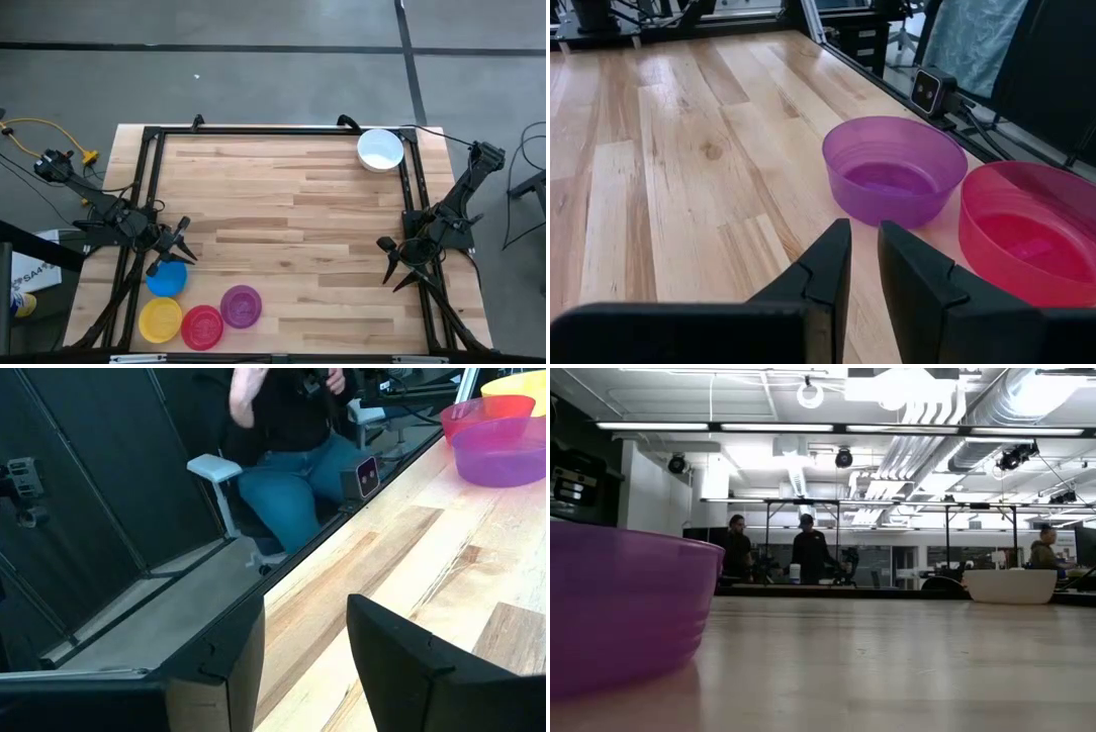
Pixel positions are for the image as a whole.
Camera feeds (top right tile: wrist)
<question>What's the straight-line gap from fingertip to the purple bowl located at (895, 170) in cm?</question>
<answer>Looks like 23.3 centimetres.</answer>
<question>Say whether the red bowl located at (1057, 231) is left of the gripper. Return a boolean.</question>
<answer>False</answer>
